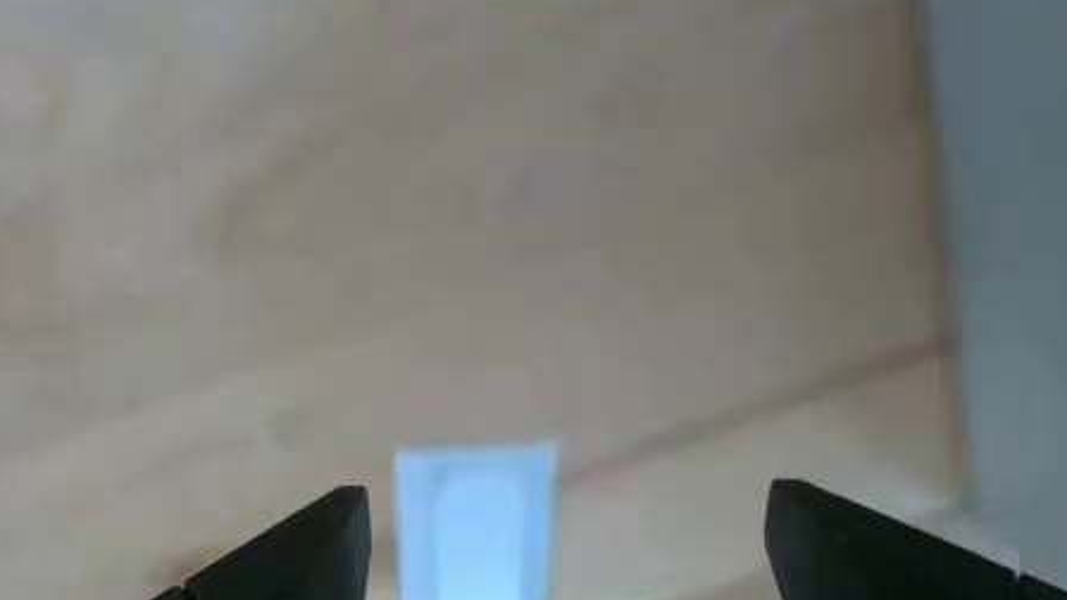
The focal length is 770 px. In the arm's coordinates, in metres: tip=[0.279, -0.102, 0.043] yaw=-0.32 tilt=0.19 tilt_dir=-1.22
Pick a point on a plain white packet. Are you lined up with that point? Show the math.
Plain white packet: pixel (472, 489)
Going straight down, the gripper lands at: (516, 356)
Offset right in the picture ~ -0.009 m
Offset up in the picture ~ -0.030 m
Picture right, in the arm's axes = (cos(yaw), sin(yaw)) = (cos(-0.32), sin(-0.32)) = (0.949, -0.315)
Picture up, in the arm's axes = (-sin(yaw), cos(yaw)) = (0.315, 0.949)
Move = offset right * picture right + offset up * picture up = -0.009 * (0.949, -0.315) + (-0.030) * (0.315, 0.949) = (-0.018, -0.026) m
Goal = tip + move = (0.279, -0.102) + (-0.018, -0.026) = (0.261, -0.128) m
Distance to move = sqrt((-0.018)**2 + (-0.026)**2) = 0.032 m
Lined up (within 0.02 m)? 0.032 >= 0.02, so no
